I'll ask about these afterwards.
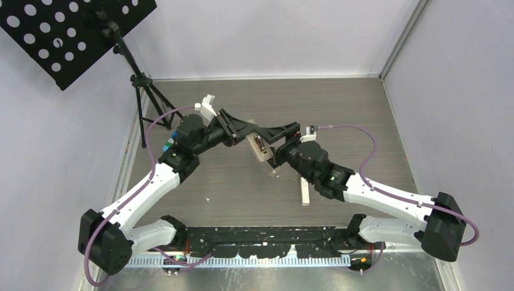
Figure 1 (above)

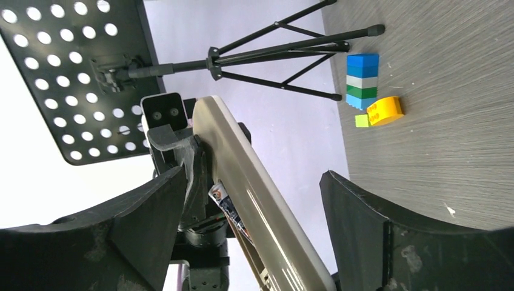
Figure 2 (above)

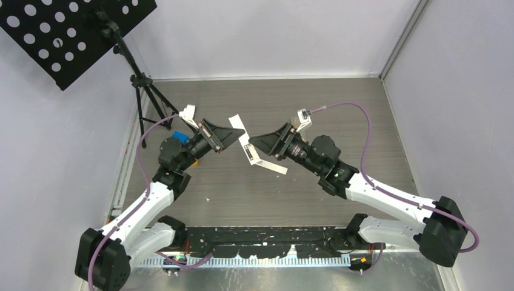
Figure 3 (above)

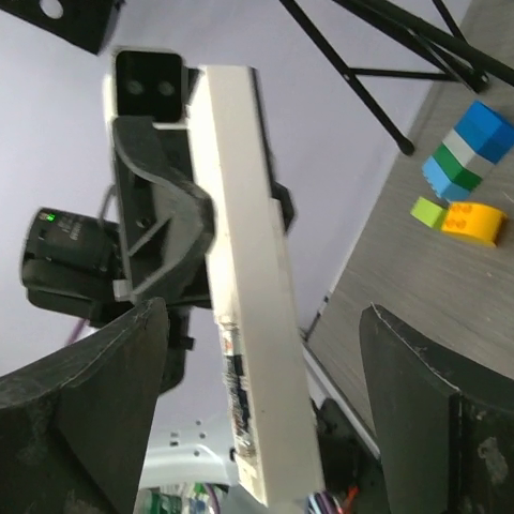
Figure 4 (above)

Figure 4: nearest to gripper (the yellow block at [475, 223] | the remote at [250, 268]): the remote
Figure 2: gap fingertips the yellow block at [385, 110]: 347 mm
